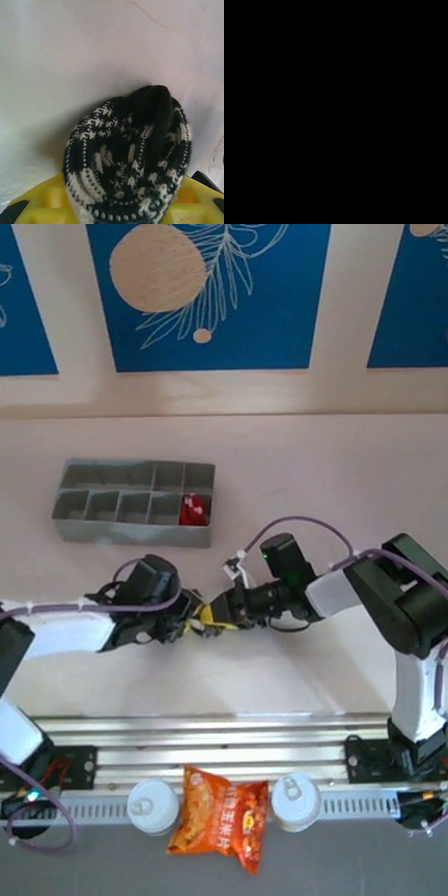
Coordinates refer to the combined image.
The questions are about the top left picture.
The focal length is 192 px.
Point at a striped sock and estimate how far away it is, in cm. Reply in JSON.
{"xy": [129, 151], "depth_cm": 8.3}
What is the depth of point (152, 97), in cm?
8.2
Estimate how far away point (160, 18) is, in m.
0.084
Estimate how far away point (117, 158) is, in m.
0.081
